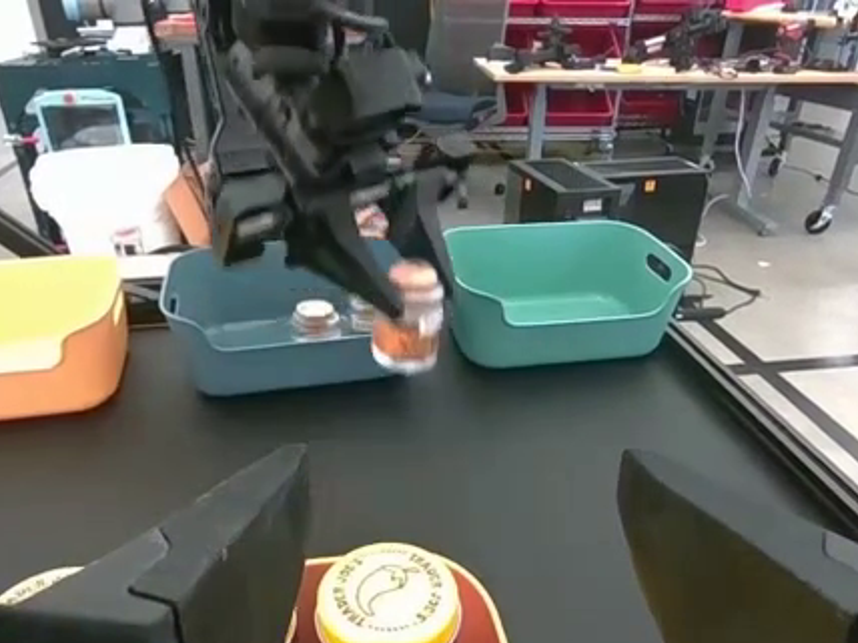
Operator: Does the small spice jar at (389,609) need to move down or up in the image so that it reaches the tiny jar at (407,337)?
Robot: Up.
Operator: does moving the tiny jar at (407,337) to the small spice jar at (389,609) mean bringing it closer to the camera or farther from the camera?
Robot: Closer.
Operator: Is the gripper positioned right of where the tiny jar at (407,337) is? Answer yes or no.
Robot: Yes.
